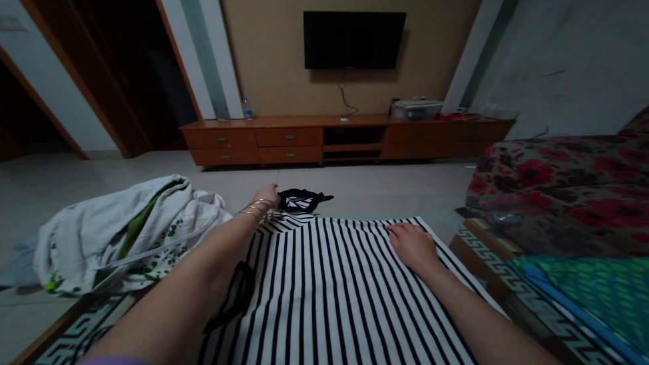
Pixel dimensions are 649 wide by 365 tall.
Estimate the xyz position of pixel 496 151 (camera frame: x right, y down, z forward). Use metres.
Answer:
(0.725, -0.176, 0.930)

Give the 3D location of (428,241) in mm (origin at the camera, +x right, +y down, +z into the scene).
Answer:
(193, 147, 405)

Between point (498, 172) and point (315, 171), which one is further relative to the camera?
point (315, 171)

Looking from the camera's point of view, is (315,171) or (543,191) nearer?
(543,191)

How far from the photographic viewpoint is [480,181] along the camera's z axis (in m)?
1.06

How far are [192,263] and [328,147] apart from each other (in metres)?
1.56

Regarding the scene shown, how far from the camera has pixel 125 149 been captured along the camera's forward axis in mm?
2121

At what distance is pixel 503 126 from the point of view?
5.865 feet

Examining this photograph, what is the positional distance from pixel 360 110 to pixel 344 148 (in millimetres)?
598

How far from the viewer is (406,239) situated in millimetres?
407

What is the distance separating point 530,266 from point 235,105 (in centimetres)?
201.3

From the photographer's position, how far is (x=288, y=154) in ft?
5.40

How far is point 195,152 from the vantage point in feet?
5.32

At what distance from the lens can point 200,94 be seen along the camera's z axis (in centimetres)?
160.2

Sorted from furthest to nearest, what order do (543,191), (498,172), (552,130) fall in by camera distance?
(552,130), (498,172), (543,191)

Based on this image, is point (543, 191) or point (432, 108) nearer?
point (543, 191)

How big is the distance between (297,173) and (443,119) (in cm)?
135.6

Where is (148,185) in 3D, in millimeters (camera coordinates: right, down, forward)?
(-404, 8, 451)

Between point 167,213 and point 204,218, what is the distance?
2.77 inches

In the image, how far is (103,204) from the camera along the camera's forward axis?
0.38m

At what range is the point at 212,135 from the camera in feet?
5.10

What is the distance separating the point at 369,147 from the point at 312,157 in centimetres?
48.7

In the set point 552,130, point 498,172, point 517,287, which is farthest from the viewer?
point 552,130
